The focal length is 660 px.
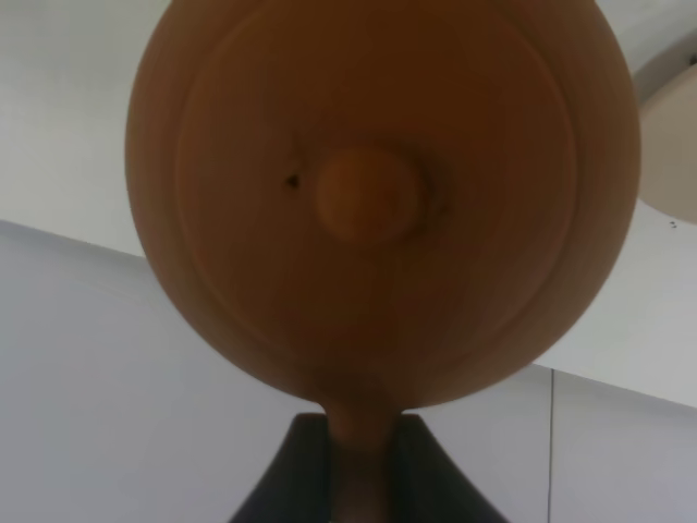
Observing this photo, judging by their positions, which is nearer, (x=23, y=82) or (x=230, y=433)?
(x=23, y=82)

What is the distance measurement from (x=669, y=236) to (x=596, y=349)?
9.6 centimetres

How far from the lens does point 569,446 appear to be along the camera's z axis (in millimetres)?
386

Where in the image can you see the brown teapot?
(370,196)

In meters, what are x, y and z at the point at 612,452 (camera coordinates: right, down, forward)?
(0.152, 0.110, 0.382)

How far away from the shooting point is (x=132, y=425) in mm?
374

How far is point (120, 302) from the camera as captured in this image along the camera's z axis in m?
0.37

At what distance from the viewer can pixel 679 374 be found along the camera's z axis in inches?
13.63

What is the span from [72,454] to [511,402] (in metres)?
0.25

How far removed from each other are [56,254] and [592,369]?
29.7 cm

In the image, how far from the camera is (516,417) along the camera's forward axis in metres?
0.40

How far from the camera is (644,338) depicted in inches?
12.76

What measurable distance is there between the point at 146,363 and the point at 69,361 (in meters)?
0.04

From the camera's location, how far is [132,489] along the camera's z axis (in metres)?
0.37

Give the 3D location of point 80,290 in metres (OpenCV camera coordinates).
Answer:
(-0.145, 0.017, 0.363)

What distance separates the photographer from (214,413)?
37.7cm

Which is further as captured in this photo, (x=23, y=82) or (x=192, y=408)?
(x=192, y=408)
